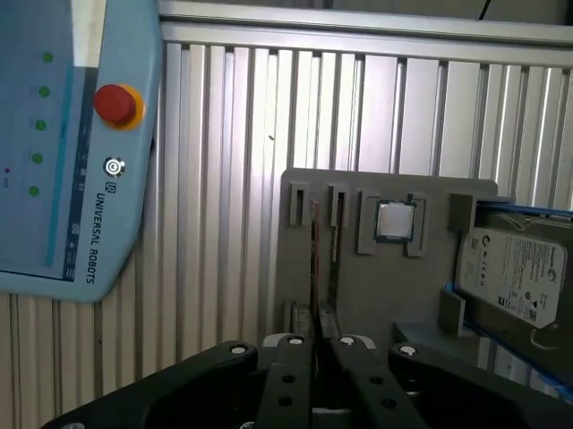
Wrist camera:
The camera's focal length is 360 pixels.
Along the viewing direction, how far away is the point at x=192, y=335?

345 mm

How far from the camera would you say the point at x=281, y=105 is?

325 mm

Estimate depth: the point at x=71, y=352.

343 mm

